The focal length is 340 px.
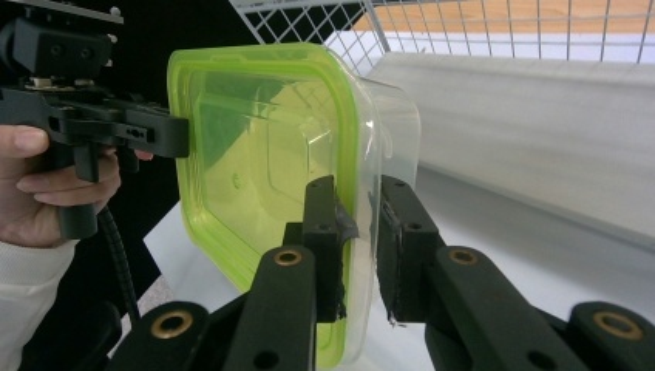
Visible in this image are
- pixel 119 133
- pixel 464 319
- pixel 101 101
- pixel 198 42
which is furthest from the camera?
pixel 198 42

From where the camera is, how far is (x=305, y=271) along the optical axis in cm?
6.5

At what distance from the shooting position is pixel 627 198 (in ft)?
0.768

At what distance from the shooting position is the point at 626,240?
0.760 feet

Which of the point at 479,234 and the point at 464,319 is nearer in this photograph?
the point at 464,319

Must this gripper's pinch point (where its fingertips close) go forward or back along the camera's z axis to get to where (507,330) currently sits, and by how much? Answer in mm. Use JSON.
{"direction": "back", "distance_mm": 64}

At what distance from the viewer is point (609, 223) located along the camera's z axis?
0.232 meters

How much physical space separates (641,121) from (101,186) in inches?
16.23

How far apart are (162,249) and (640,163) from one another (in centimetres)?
54.4

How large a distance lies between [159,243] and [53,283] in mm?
208

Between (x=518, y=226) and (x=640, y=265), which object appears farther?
(x=518, y=226)

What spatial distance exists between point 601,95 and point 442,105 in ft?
0.451

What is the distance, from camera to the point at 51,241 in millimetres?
272

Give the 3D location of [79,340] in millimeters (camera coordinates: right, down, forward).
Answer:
(-328, 207, 442)

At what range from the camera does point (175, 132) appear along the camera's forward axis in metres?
0.199

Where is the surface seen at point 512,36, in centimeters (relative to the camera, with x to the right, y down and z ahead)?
(21.1, -17.0, 38.1)

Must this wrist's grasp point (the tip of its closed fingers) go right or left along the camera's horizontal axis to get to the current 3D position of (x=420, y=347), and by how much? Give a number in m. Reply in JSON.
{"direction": "right", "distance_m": 0.064}

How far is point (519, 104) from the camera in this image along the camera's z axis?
1.057ft

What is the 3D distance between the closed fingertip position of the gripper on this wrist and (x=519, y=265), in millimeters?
208

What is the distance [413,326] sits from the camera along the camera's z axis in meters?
0.271

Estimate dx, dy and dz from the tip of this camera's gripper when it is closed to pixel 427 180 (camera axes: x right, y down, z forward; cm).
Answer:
(9.3, -1.2, 22.9)

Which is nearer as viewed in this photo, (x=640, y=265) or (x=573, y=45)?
(x=640, y=265)

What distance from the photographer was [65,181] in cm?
22.4

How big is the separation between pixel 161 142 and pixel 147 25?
1071 mm

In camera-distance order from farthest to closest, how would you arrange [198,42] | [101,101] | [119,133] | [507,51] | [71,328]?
1. [198,42]
2. [71,328]
3. [507,51]
4. [101,101]
5. [119,133]

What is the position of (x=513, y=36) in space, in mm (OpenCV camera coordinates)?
(213, -170, 380)

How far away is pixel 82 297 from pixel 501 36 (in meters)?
1.438
